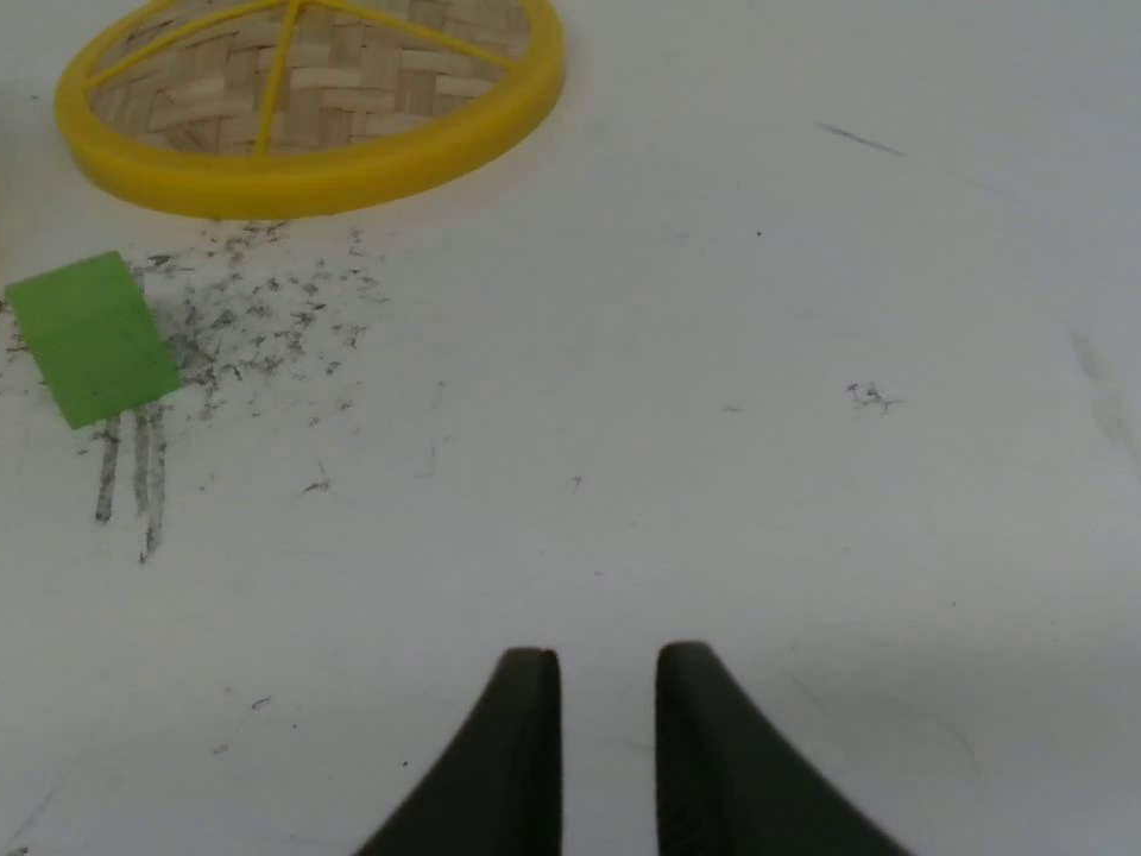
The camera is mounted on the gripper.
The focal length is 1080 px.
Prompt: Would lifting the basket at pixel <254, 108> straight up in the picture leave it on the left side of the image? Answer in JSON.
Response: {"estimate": "yes"}

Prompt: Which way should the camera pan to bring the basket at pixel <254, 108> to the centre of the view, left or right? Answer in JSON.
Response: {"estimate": "left"}

